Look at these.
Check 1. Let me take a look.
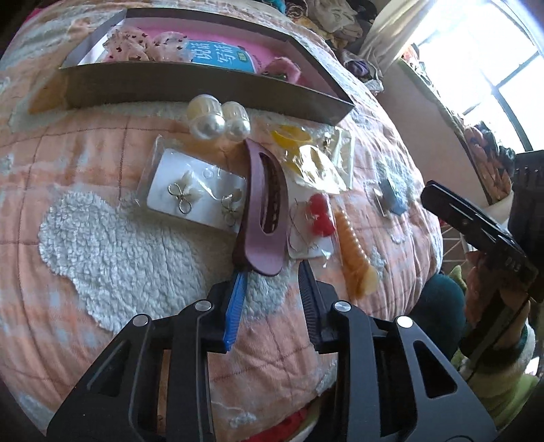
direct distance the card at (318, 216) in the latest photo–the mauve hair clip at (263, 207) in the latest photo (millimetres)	47
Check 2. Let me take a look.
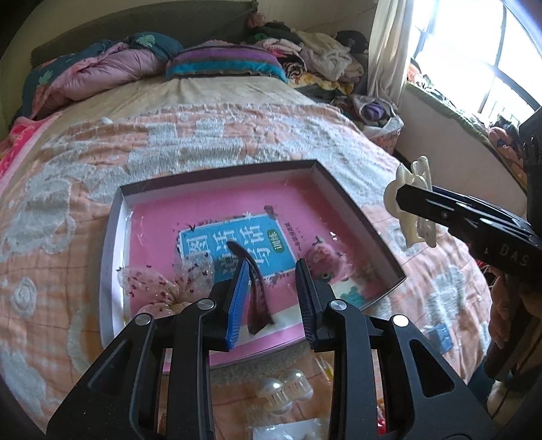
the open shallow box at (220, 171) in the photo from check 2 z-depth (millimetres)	277
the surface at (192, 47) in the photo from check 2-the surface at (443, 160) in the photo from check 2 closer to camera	surface at (192, 47) in the photo from check 2
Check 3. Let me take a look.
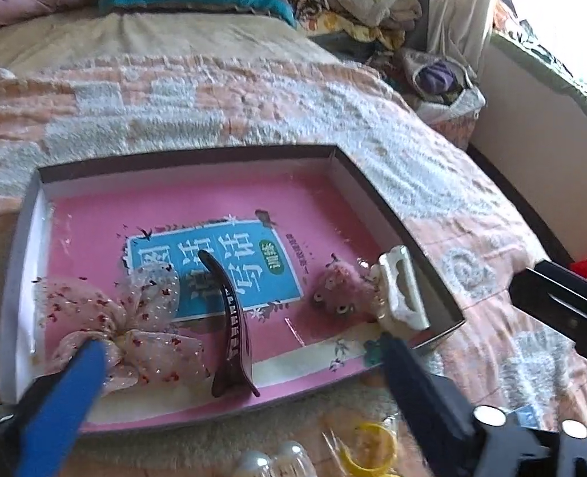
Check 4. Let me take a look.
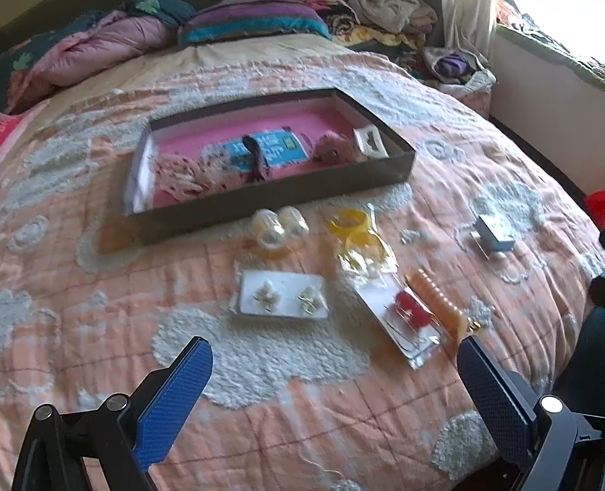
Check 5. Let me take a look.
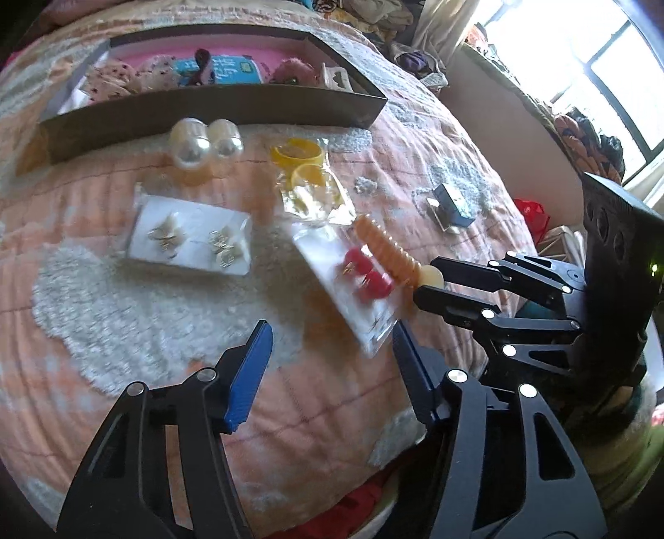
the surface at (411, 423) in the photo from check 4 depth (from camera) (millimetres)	171
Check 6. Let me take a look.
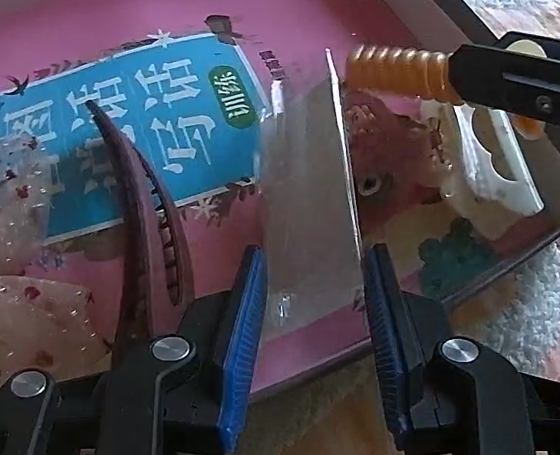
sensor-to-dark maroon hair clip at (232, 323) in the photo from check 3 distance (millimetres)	205
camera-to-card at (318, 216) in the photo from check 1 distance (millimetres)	150
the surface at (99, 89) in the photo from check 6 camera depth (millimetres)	189
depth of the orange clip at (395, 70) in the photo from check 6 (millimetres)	152
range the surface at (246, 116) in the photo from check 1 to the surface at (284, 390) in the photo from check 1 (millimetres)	193
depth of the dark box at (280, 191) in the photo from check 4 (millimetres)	275
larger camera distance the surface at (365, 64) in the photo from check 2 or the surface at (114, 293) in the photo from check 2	surface at (365, 64) in the photo from check 2
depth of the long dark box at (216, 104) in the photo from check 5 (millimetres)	140
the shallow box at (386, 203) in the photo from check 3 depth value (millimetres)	314
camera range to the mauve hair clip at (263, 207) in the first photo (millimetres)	123
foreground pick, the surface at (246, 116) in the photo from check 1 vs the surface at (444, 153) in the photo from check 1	surface at (246, 116) in the photo from check 1
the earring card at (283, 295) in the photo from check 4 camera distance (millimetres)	224
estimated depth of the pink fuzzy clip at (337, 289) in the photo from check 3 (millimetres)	244
